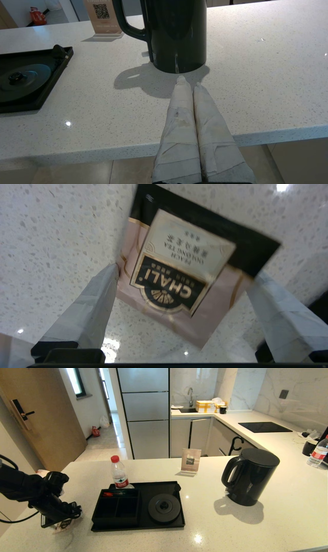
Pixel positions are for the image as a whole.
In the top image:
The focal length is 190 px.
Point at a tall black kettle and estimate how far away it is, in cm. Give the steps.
Pixel: (178, 31)
Edges: (127, 34), (206, 34)
Span in the image = 206 - 127 = 79 px
Actual span ≈ 17.3 cm
Depth = focal length · actual span / span in the image = 190 · 17.3 / 79 = 41.6 cm
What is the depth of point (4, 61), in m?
0.533
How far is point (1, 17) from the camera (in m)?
2.345
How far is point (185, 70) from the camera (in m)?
0.439
